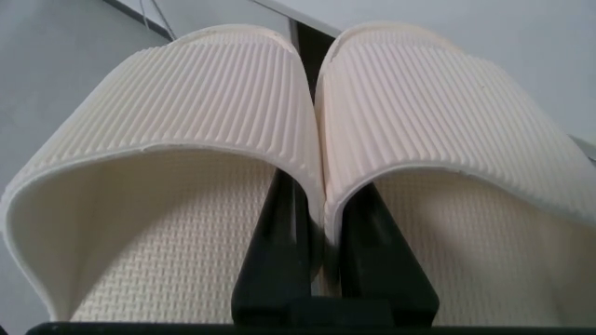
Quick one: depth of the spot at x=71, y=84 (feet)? Approx. 4.6 ft.
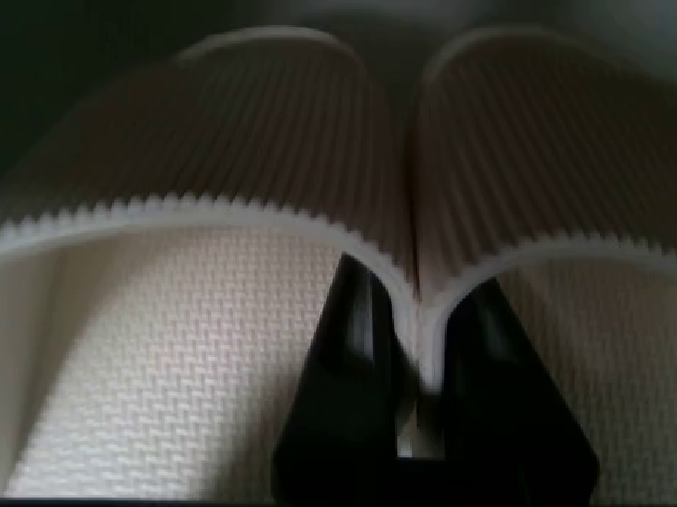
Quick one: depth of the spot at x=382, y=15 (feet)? Approx. 0.8 ft.
